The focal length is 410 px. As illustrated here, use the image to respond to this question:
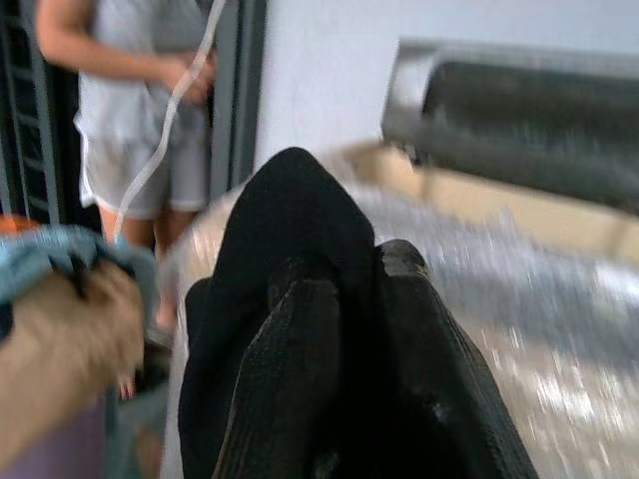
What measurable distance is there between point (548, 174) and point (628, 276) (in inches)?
12.24

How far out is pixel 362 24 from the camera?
0.758 m

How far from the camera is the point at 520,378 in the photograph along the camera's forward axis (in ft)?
0.767

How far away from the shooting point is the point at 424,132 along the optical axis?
596 millimetres

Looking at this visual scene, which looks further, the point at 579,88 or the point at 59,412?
the point at 579,88

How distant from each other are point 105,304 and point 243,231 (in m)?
0.409

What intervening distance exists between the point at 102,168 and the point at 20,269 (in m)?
0.689

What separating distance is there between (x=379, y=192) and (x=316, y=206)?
0.253 meters

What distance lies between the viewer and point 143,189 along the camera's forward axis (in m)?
1.017

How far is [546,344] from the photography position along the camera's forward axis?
0.770 ft

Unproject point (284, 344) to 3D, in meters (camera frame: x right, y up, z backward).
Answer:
(-0.005, -0.017, -0.061)

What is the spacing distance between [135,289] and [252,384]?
1.575 ft

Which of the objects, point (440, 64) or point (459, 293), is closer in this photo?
point (459, 293)

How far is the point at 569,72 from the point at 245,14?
606 mm

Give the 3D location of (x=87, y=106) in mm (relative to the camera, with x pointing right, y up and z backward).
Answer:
(-550, 297, -958)

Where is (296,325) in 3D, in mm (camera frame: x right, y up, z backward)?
(-3, -15, -63)

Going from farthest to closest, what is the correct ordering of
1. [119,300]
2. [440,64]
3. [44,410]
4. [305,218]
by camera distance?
[440,64]
[119,300]
[44,410]
[305,218]

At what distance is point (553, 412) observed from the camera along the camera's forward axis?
0.741 feet

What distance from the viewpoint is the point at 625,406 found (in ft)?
0.709

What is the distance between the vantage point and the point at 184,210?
111.0 cm

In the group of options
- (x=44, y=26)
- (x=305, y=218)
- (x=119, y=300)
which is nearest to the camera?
(x=305, y=218)

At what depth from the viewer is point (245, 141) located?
2.930ft

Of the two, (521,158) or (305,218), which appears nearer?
(305,218)
